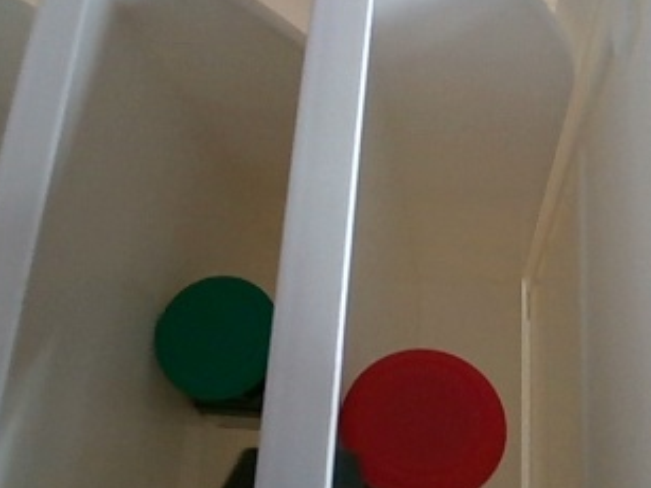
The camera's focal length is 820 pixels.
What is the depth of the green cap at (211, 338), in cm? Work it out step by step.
Real size ~ 4.0 cm
Edges: (202, 410), (219, 277)
Apparent size = sqrt((219 - 202)**2 + (410 - 277)**2) = 134 px
Distance = focal length * real size / apparent size = 820 * 4.0 / 134 = 24.5 cm
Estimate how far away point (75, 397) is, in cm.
18.9
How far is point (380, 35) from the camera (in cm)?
21.2
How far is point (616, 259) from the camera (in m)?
0.18
